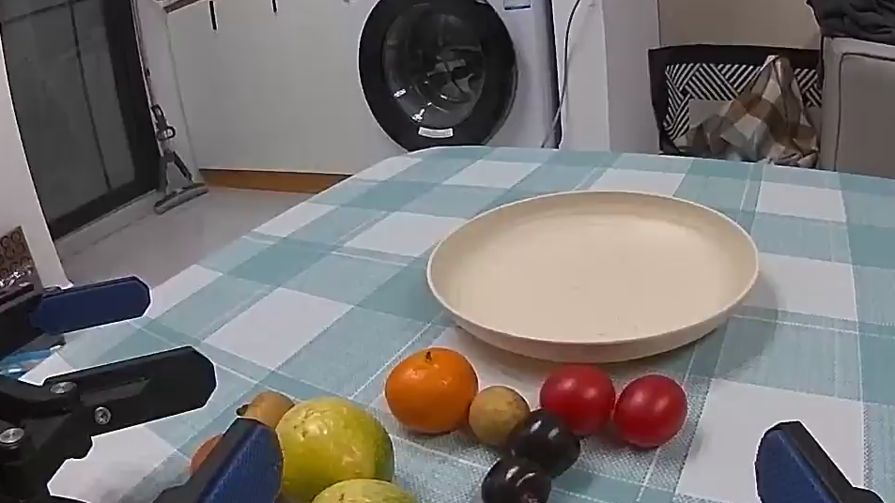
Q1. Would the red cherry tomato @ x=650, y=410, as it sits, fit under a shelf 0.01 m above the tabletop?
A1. no

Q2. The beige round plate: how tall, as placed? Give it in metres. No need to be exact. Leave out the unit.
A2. 0.03

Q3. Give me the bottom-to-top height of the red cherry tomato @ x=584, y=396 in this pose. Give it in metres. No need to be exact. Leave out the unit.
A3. 0.03

